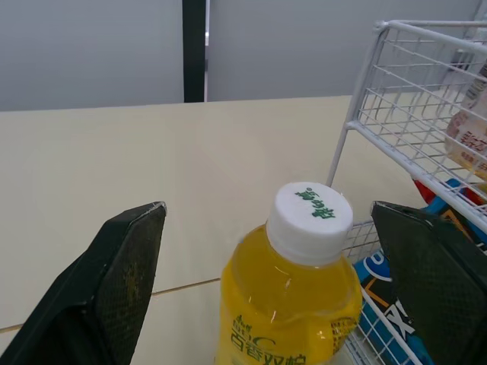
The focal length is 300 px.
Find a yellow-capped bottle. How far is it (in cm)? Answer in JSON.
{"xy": [291, 298], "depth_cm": 10.8}
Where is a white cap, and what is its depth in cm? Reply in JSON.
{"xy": [310, 220], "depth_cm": 9.6}
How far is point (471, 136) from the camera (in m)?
0.156
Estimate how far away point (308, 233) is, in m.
0.094
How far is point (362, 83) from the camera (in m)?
0.173
